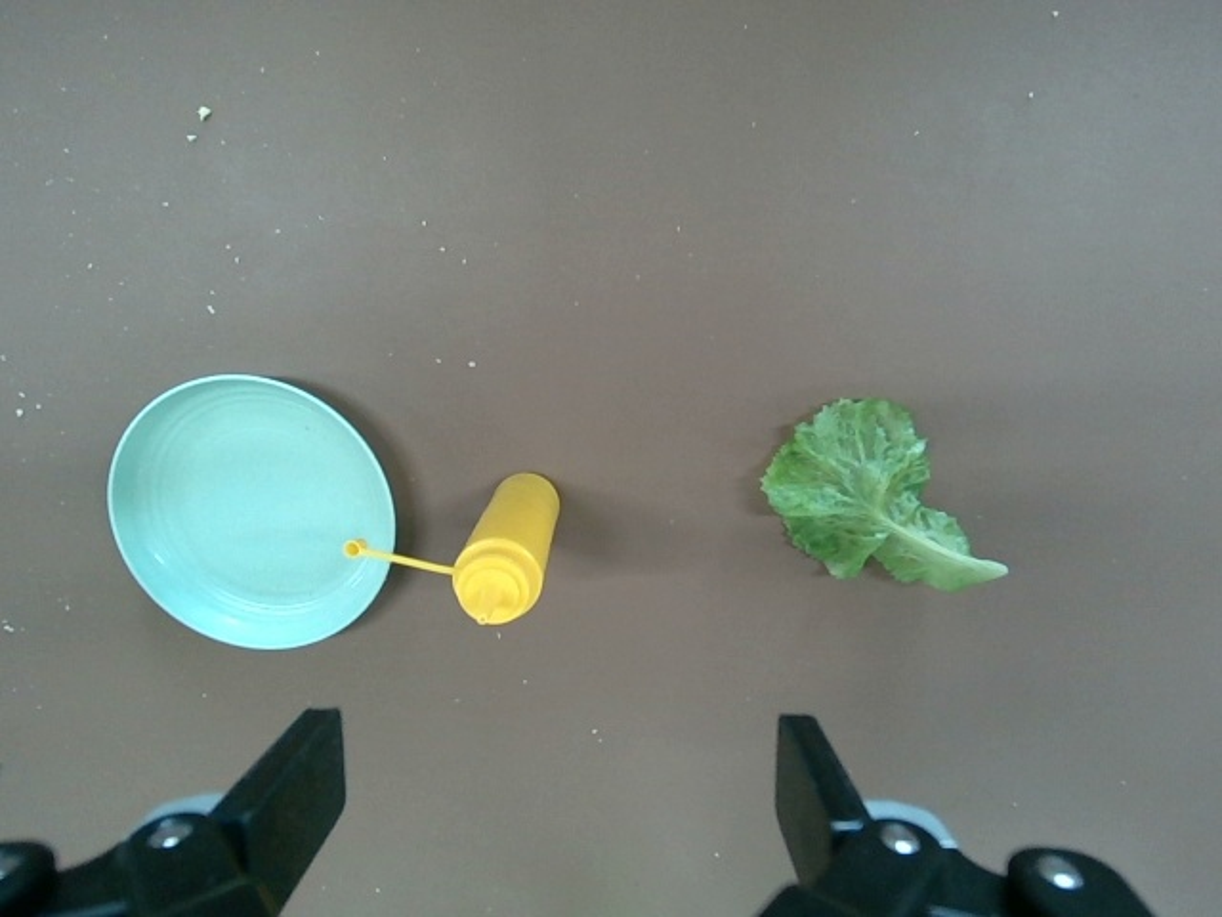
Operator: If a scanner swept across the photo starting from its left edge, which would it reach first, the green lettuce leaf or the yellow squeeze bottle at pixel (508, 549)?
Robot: The yellow squeeze bottle.
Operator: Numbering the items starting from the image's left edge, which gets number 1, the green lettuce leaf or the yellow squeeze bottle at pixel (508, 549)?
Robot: The yellow squeeze bottle.
